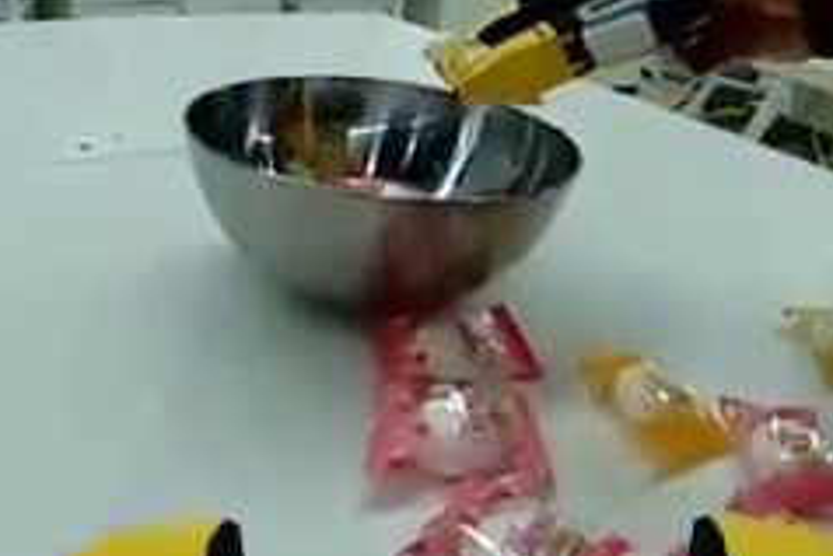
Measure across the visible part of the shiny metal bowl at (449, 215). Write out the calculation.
Physical size ≈ 15.7 cm
Edges: (198, 179), (554, 212)
Size in the image = √((554 - 198)² + (212 - 179)²) = 358 px
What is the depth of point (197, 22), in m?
1.076
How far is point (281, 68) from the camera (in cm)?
85.2
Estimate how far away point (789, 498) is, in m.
0.253
